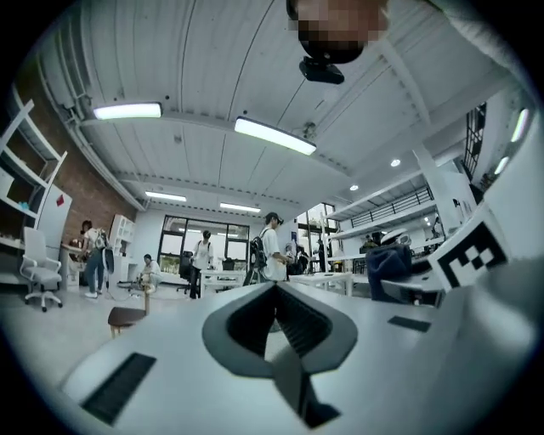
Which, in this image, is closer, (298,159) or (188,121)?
(188,121)

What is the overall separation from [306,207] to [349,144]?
253.7cm

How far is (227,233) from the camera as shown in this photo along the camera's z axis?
187.59 inches

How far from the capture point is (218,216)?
15.862 feet

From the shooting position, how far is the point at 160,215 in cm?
395.0

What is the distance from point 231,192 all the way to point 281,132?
2.355 metres

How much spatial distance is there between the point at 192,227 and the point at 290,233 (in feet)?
13.597

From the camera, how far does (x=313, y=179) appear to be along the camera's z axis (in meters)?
3.005

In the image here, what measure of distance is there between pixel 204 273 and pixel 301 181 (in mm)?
2900

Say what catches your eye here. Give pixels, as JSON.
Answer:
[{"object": "white ribbed ceiling", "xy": [212, 68]}]

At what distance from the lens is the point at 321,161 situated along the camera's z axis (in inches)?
87.52

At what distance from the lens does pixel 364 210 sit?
2174 millimetres

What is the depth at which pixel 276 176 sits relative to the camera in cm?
293.5

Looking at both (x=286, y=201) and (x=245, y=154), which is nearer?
(x=245, y=154)

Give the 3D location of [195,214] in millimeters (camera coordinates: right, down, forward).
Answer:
(-2970, -109, 4515)

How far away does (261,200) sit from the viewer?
3.766m

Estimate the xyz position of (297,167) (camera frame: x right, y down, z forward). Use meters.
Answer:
(0.539, -1.072, 2.634)
